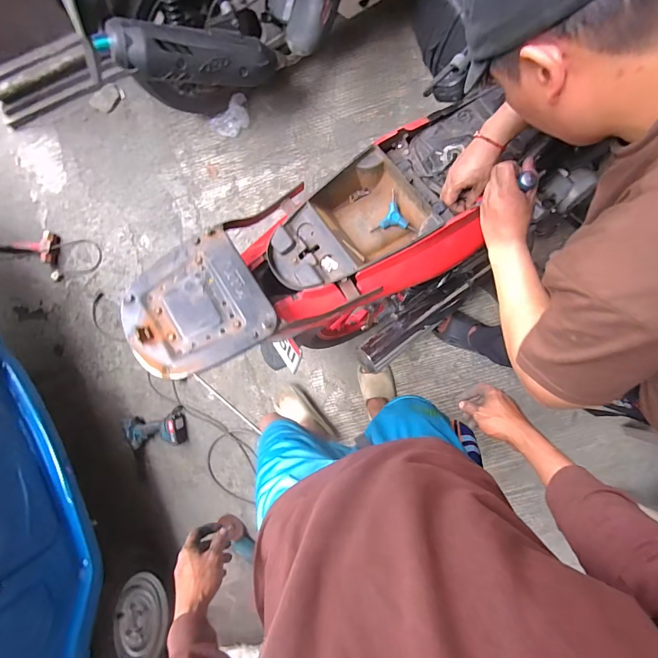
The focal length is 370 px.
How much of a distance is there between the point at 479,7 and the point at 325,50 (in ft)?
4.485

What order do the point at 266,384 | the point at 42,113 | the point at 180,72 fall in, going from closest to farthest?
the point at 180,72
the point at 266,384
the point at 42,113

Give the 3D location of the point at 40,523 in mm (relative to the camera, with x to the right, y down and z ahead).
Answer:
(-819, 551, 1057)

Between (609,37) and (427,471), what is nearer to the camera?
(609,37)

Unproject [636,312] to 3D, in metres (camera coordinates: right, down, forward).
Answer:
(0.276, -0.015, 0.335)

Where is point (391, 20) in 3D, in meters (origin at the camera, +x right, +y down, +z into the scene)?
(0.237, -1.174, 1.419)

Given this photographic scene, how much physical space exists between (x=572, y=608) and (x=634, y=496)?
1523 millimetres

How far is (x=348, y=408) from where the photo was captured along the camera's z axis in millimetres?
1417

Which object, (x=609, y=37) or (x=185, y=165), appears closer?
(x=609, y=37)

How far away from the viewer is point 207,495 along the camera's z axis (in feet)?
4.885

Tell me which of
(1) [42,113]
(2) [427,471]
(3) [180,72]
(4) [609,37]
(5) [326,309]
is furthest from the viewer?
(1) [42,113]

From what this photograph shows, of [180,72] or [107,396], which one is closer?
[180,72]

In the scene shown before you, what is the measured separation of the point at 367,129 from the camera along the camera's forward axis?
4.708 feet

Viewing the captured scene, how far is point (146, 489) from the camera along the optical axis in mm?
1513

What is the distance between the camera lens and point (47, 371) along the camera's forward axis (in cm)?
158.4

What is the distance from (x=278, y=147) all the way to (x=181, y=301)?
1.095 m

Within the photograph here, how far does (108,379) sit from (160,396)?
0.827ft

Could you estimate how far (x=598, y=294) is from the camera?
35.5 centimetres

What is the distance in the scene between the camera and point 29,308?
5.463 ft

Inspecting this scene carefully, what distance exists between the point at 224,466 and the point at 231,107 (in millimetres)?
1423

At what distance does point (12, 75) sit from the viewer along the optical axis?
1.487 meters

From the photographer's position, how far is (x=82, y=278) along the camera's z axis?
62.34 inches

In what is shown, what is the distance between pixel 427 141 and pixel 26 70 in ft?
5.647
